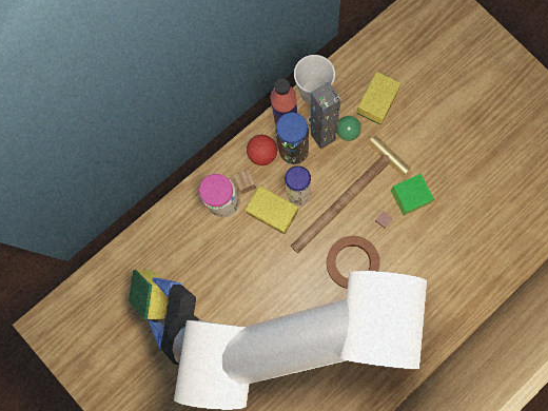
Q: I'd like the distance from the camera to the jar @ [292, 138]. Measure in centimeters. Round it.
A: 104 centimetres
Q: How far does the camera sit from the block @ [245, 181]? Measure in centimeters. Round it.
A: 114 centimetres
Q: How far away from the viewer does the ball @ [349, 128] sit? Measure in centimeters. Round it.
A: 113 centimetres
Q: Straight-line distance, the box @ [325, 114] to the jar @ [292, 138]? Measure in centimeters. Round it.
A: 9 centimetres
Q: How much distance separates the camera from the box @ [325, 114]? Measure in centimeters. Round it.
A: 100 centimetres
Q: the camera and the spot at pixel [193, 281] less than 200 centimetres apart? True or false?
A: True
